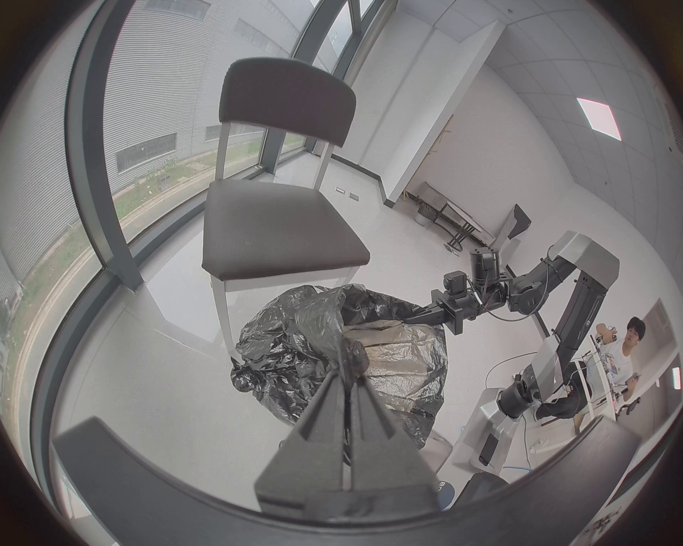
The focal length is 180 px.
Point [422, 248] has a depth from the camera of 1.82 m.
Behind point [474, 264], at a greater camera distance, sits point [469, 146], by 1.94 m.
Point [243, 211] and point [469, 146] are 3.53 m apart.
